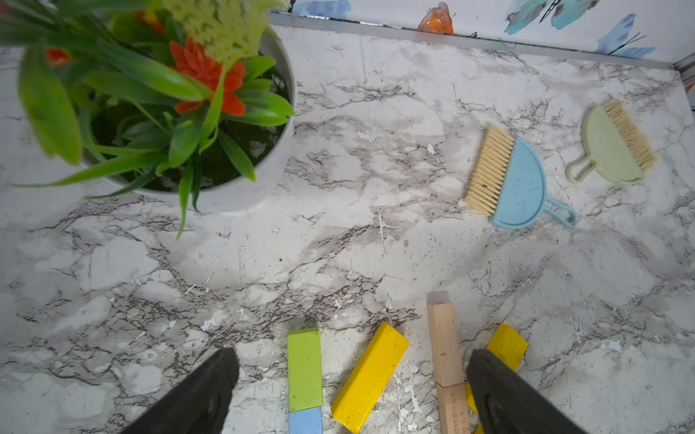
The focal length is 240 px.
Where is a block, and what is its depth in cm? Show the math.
Location: (367, 380)
Edge pixels: (354, 369), (385, 387)
Size in pixels = √((385 − 354)² + (387 − 369)²) = 36 px
True size ≈ 3.3 cm
Distance = focal length × true size ÷ size in pixels = 240 × 3.3 ÷ 36 = 22.0 cm
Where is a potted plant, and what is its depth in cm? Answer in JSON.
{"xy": [141, 89], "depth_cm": 8.6}
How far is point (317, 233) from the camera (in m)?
0.26
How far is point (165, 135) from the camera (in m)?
0.10
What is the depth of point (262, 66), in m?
0.12
